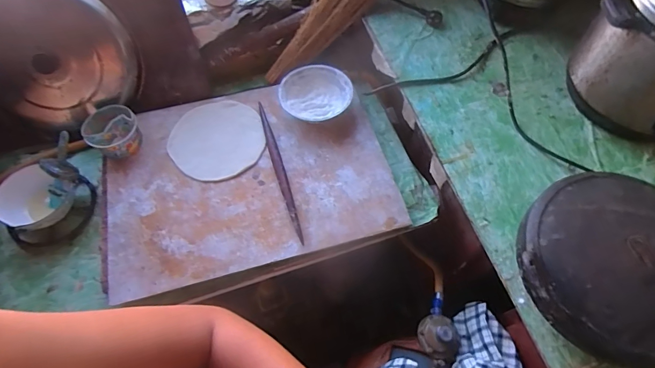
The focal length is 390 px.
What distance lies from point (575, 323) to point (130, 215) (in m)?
0.784

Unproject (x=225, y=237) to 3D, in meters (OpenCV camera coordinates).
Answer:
(-0.200, 0.105, 0.765)

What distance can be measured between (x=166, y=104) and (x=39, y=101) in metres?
0.253

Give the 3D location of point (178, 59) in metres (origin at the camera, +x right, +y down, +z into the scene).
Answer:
(-0.348, -0.292, 0.911)

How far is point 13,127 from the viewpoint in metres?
0.873

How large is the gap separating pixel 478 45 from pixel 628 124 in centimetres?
33.3

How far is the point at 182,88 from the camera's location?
933 mm

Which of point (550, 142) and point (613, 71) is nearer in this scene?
point (613, 71)

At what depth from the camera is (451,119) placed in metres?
0.779

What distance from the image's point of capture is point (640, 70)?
24.88 inches

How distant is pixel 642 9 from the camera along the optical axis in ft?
2.038

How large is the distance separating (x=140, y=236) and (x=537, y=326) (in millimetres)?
714

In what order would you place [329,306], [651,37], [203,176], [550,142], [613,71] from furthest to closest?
[329,306] > [203,176] > [550,142] > [613,71] > [651,37]

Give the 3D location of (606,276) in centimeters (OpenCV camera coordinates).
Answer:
(37.8, 12.5, 52.7)

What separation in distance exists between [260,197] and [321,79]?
327mm

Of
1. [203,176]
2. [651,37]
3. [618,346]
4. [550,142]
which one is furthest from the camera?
[203,176]

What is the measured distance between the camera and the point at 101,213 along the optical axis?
82.0cm

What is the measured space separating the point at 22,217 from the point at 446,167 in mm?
831

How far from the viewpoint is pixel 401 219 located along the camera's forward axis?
0.787 m

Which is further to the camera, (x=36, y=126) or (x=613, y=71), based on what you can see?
(x=36, y=126)

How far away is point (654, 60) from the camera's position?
0.608m

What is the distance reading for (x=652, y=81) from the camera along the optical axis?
62.6cm

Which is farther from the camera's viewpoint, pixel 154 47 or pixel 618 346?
pixel 154 47
